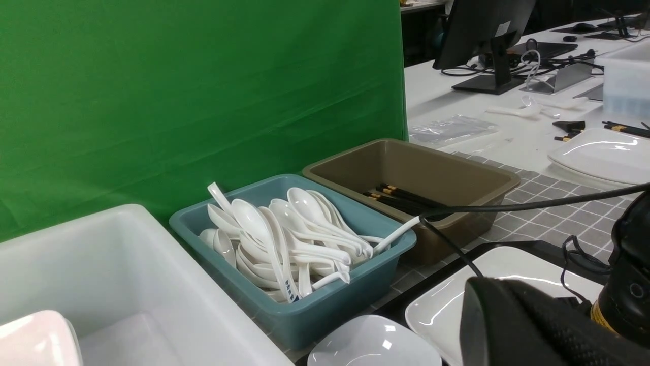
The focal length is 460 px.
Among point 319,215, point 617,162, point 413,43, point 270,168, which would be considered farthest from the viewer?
point 413,43

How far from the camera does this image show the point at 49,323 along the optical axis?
0.502 m

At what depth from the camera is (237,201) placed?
2.009 ft

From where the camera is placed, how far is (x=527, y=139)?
1.111 metres

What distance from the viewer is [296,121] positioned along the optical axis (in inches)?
30.82

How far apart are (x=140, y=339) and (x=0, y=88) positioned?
331 millimetres

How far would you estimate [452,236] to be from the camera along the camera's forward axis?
668mm

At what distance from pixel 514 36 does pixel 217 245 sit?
4.749 feet

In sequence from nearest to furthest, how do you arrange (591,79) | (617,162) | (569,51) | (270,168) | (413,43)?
(270,168) → (617,162) → (591,79) → (569,51) → (413,43)

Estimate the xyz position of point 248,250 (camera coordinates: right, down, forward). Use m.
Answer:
(-0.105, 0.083, 0.613)

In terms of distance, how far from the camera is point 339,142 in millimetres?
862

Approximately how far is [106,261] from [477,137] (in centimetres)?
88.7

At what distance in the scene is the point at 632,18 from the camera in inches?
95.40

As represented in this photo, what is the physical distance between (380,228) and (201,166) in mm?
282

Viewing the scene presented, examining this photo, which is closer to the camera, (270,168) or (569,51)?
(270,168)

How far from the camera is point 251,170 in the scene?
2.462 ft

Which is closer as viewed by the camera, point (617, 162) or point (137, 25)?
point (137, 25)

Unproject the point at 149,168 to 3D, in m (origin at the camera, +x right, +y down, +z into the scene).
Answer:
(-0.245, -0.028, 0.637)

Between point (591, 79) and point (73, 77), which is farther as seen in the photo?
point (591, 79)

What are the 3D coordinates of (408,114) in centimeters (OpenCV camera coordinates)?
(24.3, -22.2, 136.8)

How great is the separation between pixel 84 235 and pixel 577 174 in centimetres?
87.1

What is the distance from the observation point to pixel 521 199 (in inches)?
33.27

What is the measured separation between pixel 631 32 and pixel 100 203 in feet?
8.724
